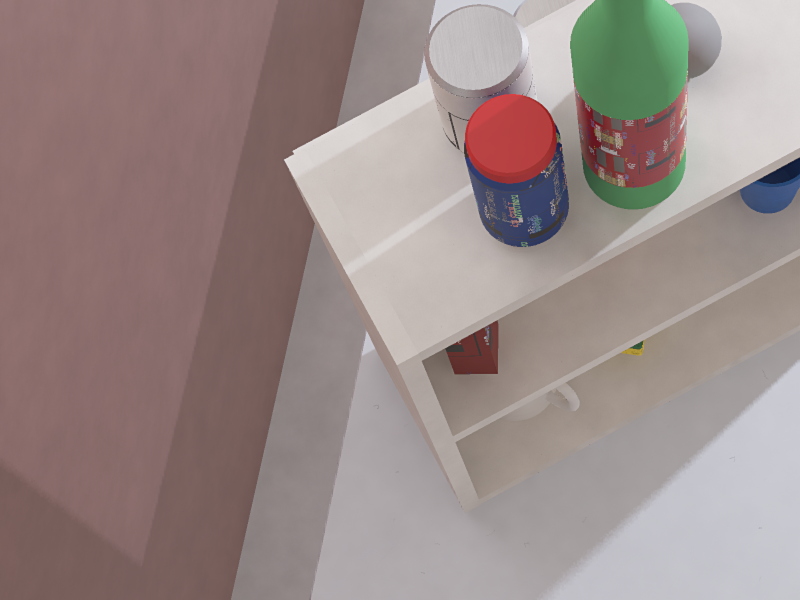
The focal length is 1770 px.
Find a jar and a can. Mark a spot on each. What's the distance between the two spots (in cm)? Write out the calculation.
Jar: pixel (517, 170), depth ~ 118.5 cm
Can: pixel (476, 63), depth ~ 123.7 cm
Difference across the image ~ 8.3 cm
Depth difference = 123.7 - 118.5 = 5.2 cm
Distance = sqrt(difference across the image**2 + depth difference**2) = sqrt(8.3**2 + 5.2**2) = 9.8 cm
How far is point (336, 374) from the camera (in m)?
2.465
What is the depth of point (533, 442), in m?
1.711
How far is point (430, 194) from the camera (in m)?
1.329
